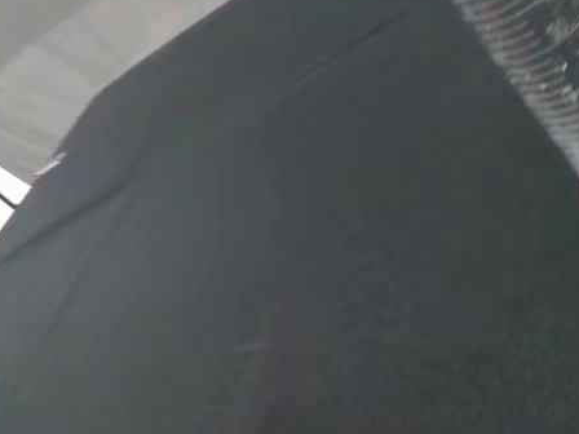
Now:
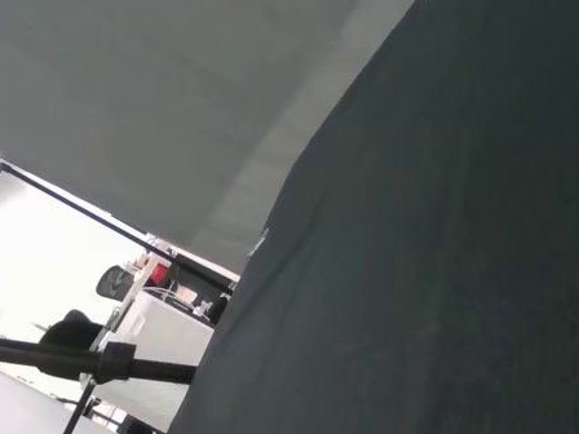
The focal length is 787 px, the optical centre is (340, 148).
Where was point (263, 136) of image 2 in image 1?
[51, 26]
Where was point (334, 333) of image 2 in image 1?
[150, 308]
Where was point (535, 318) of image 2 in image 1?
[360, 371]
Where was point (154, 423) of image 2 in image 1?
out of view
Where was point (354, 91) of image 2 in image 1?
[184, 42]
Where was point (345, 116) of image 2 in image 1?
[172, 68]
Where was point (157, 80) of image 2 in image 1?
out of view
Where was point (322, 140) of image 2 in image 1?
[140, 80]
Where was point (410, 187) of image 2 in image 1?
[246, 190]
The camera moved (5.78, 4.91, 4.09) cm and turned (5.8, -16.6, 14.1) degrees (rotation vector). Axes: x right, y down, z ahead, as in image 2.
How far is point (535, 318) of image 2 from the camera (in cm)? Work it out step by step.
Match in image 1: (360, 371)
Lens distortion: small
With the camera's turn undone = (360, 371) rotated by (-5.8, 16.6, -14.1) degrees = (671, 434)
Shift in x = 671 - 535 = 136 px
Pixels from centre = 671 - 340 = 331 px
Depth = (focal length * move right - pixels from centre * move ahead) / shift = (787 * 5.78 - 331 * 4.09) / 136 = (4548.86 - 1353.79) / 136 = 3195.07 / 136 = 23.5 cm
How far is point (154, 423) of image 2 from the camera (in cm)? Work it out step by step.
Match in image 1: out of view, so can't triangulate
Depth by eye ≈ 332.9 cm
